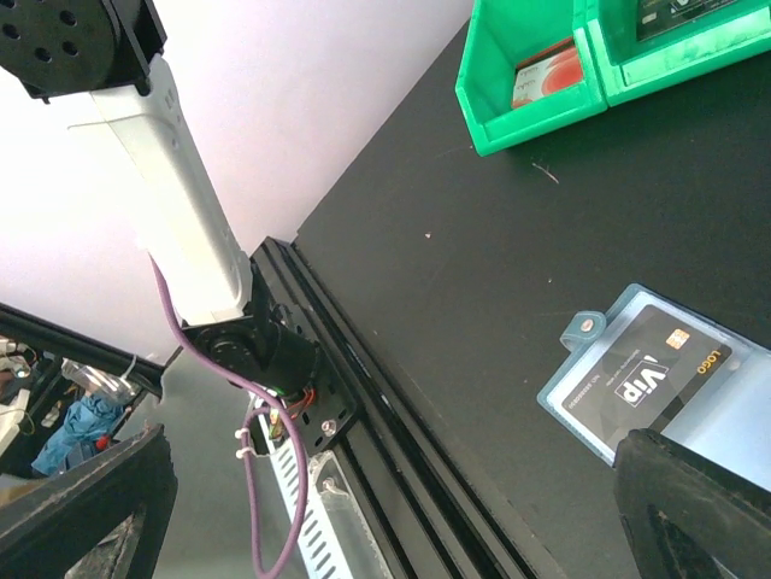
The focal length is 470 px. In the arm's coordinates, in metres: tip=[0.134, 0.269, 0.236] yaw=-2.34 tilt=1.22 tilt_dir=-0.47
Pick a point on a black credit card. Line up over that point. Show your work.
Black credit card: pixel (657, 364)
Spot straight below the gripper: (675, 575)
Error right in the picture ≈ 0.028 m (as if seen from straight overhead; perspective puts the point's pixel left of the landing spot)
Error up in the picture ≈ 0.104 m
Picture right, in the arm's axes = (cos(yaw), sin(yaw)) = (cos(-2.34), sin(-2.34)) = (-0.696, -0.718)
Picture up, in the arm's axes = (-sin(yaw), cos(yaw)) = (0.718, -0.696)
Move = error right × picture right + error up × picture up = 0.028 × (-0.696, -0.718) + 0.104 × (0.718, -0.696) = (0.055, -0.092) m
New position = tip + move = (0.134, 0.269) + (0.055, -0.092) = (0.189, 0.177) m
Distance to move = √(0.055² + (-0.092)²) = 0.107 m
Lined up to begin with (within 0.02 m)? 0.107 ≥ 0.02, so no
